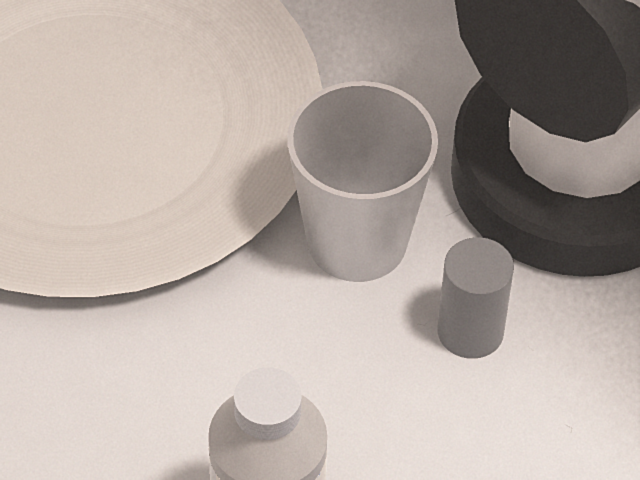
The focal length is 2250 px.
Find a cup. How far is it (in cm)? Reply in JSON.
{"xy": [360, 159], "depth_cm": 117.4}
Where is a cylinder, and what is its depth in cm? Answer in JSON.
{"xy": [474, 297], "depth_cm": 109.9}
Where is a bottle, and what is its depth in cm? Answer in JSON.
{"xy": [267, 431], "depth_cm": 99.2}
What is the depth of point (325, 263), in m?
1.17
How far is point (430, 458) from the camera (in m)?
1.11
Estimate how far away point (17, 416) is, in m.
1.12
